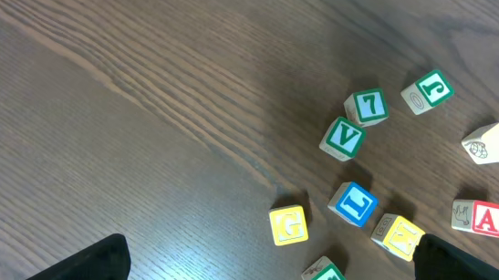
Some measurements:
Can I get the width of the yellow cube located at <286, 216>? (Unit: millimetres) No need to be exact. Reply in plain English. It measures about 31 mm.
